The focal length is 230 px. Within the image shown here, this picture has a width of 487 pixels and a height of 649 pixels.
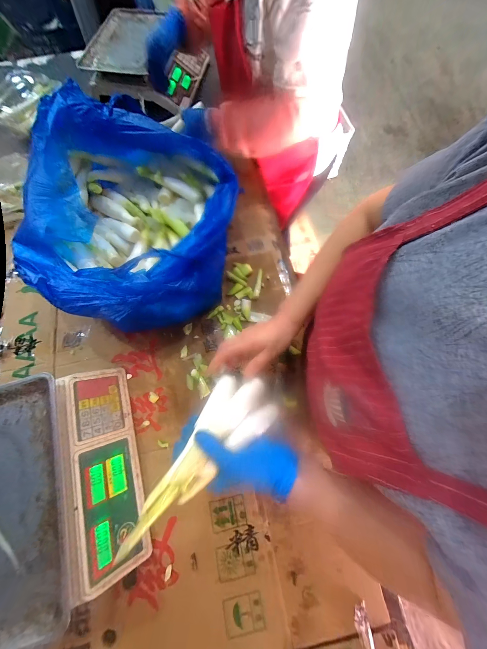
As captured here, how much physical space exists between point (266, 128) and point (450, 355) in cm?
63.5

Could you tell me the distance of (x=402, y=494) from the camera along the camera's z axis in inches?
7.51

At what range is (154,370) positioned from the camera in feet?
1.657

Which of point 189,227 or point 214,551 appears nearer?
point 214,551

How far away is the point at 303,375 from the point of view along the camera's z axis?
468mm

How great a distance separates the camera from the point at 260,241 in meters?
0.611

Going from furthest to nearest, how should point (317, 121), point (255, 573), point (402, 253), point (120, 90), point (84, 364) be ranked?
point (120, 90)
point (317, 121)
point (84, 364)
point (255, 573)
point (402, 253)

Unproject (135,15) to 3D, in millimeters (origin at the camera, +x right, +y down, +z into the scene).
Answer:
(-344, -990, 719)

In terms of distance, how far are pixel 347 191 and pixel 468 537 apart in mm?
1884

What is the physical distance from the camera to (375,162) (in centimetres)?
154.6

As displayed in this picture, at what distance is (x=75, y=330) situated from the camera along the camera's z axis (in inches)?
20.99

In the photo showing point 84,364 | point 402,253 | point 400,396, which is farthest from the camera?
point 84,364

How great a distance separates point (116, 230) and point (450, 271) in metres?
0.615

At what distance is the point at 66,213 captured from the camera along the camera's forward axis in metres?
0.443

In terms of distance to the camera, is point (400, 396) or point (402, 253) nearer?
point (400, 396)

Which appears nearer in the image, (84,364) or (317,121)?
(84,364)

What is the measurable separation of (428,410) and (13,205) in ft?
2.949

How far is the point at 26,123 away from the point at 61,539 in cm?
105.8

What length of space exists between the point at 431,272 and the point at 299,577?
0.516 metres

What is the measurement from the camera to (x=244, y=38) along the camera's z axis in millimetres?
439

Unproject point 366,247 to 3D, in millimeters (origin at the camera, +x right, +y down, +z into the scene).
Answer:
(138, -87, 257)

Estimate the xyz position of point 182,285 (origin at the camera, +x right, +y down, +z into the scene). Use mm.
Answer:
(-110, -73, 421)

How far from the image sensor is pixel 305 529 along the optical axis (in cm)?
42.5
